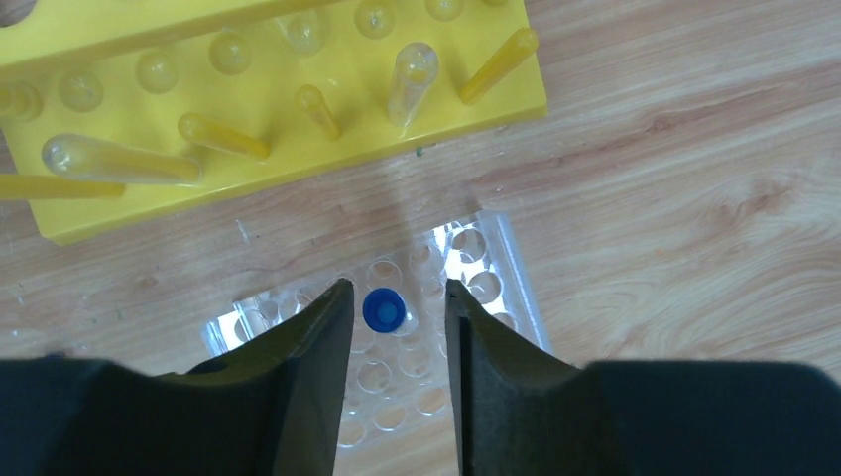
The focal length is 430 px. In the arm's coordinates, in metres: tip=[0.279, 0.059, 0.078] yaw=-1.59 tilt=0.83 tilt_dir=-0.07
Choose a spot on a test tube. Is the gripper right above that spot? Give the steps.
Test tube: at (82, 158)
Spot straight below the gripper: (397, 270)
Offset right in the image ≈ -0.086 m
Offset up in the image ≈ 0.041 m
Image right, in the arm's axes = (cos(yaw), sin(yaw)) = (cos(-1.59), sin(-1.59)) = (-0.019, -1.000)
Image up, in the arm's axes = (-sin(yaw), cos(yaw)) = (1.000, -0.019)
Move = offset right × image right + offset up × image up = -0.086 × (-0.019, -1.000) + 0.041 × (1.000, -0.019) = (0.043, 0.085) m
Goal = tip + move = (0.279, 0.059) + (0.043, 0.085) = (0.322, 0.144) m
Length of the move = √(0.043² + 0.085²) = 0.095 m
Lined up (within 0.02 m)? 0.095 ≥ 0.02, so no
